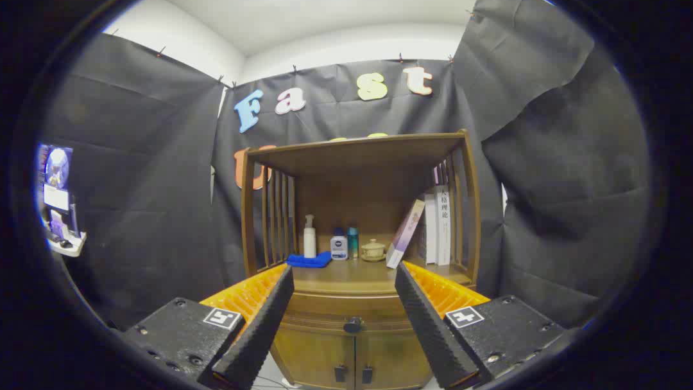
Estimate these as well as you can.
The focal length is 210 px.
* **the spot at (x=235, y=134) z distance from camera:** 49 in.
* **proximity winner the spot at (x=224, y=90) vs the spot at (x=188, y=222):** The spot at (x=188, y=222).
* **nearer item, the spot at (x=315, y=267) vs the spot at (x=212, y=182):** The spot at (x=315, y=267).
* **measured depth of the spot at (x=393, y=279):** 19 in.
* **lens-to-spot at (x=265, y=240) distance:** 22 in.
